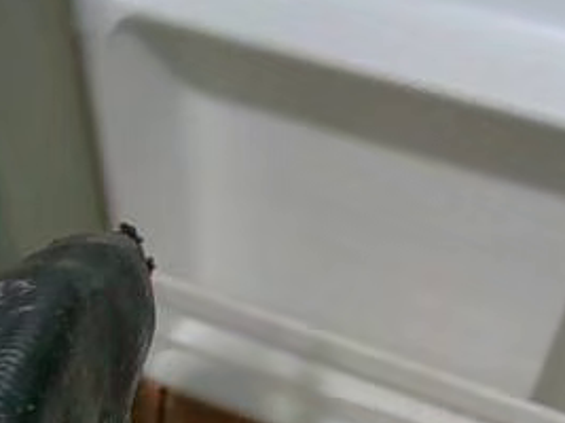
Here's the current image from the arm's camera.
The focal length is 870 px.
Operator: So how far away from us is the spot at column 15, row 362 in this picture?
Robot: approximately 6.8 centimetres
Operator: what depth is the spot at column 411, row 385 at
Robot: approximately 60.2 centimetres
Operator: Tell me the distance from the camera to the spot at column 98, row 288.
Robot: approximately 8.3 centimetres
